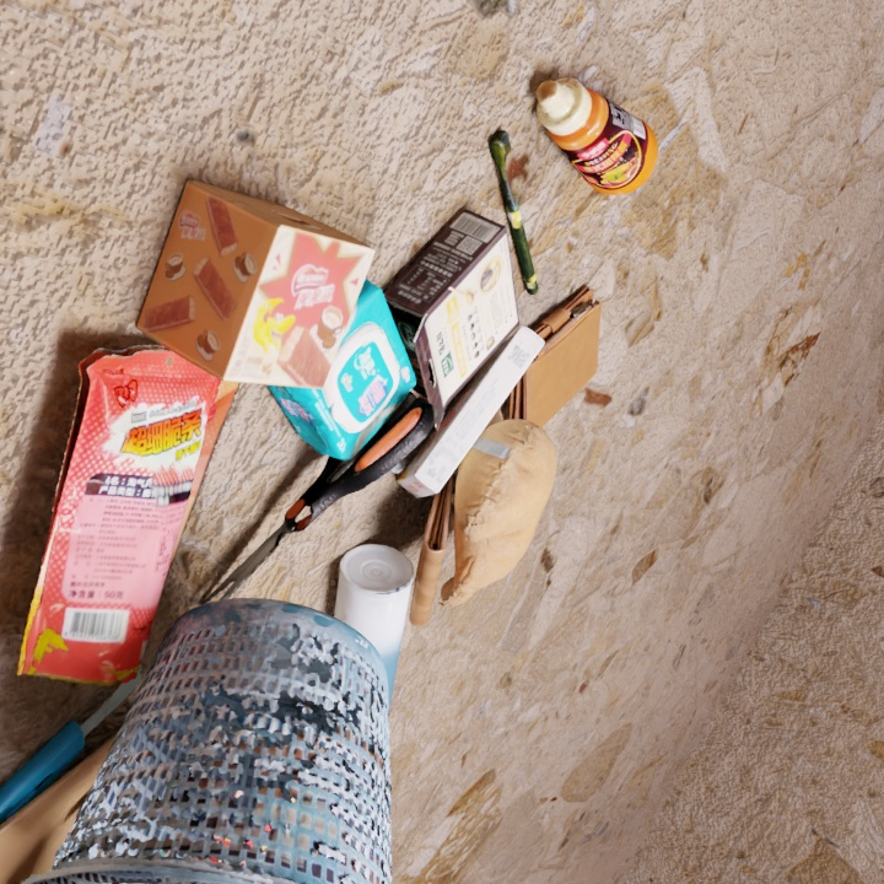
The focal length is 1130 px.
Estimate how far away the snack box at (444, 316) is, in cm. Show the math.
Edge pixels: (469, 210), (435, 423)
True size across the view ≈ 16.6 cm
Size in the image = √((469 - 435)² + (423 - 210)²) = 216 px
Depth = focal length · true size / size in the image = 1130 · 16.6 / 216 = 86.8 cm
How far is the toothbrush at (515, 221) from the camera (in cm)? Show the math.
Edge pixels: (497, 130), (529, 294)
True size across the view ≈ 13.6 cm
Size in the image = √((529 - 497)² + (294 - 130)²) = 167 px
Depth = focal length · true size / size in the image = 1130 · 13.6 / 167 = 92.0 cm
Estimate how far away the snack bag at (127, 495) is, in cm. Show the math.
Edge pixels: (166, 349), (95, 684)
True size across the view ≈ 20.7 cm
Size in the image = √((166 - 95)² + (684 - 349)²) = 342 px
Depth = focal length · true size / size in the image = 1130 · 20.7 / 342 = 68.4 cm
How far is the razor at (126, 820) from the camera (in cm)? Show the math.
Edge pixels: (68, 843), (172, 843)
True size across the view ≈ 7.9 cm
Size in the image = 172 - 68 = 104 px
Depth = focal length · true size / size in the image = 1130 · 7.9 / 104 = 85.8 cm
